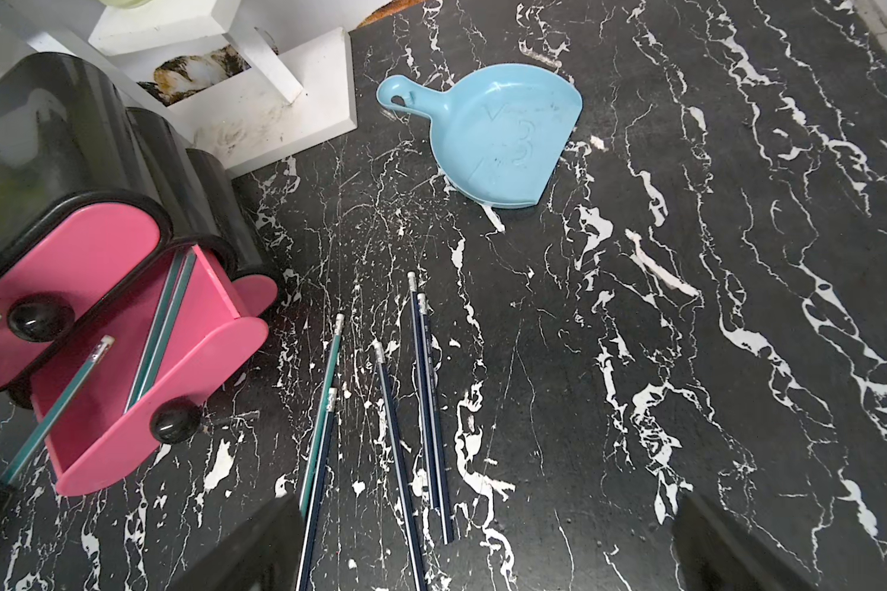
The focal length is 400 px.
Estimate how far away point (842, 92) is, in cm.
32.4
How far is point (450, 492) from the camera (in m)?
0.31
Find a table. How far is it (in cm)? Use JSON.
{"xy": [737, 298], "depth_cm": 29.6}
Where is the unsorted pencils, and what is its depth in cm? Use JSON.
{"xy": [423, 410], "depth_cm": 32.6}
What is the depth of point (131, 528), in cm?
37.3
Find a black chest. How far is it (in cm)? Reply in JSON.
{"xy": [30, 132], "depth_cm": 27.8}
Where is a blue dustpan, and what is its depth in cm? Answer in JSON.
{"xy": [491, 132], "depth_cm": 40.1}
